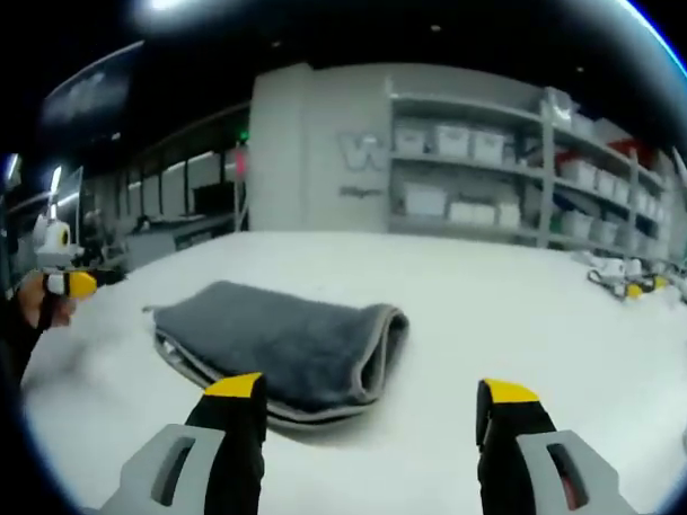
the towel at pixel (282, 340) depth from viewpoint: 0.24 m
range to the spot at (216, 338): 0.24 m
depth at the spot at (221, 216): 2.52 m
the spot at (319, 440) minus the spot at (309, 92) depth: -2.24 m
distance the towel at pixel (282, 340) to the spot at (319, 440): 0.11 m
